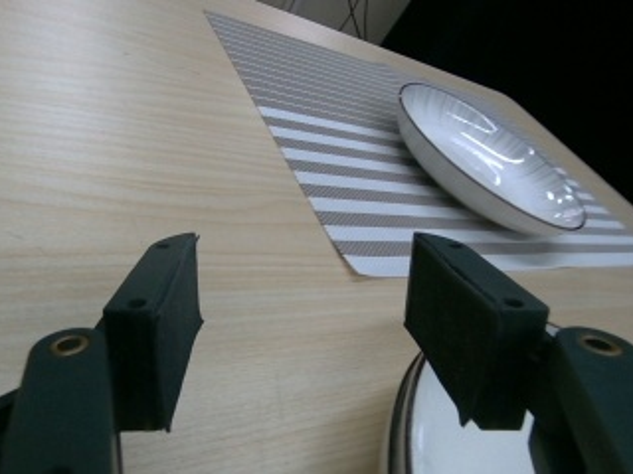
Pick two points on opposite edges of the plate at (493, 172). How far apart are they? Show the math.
True size ~ 16.8 cm
Edges: (398, 108), (579, 228)
Apparent size = sqrt((579 - 398)**2 + (228 - 108)**2) = 217 px
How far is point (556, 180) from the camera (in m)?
0.39
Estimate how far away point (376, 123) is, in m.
0.38
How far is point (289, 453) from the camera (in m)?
0.14
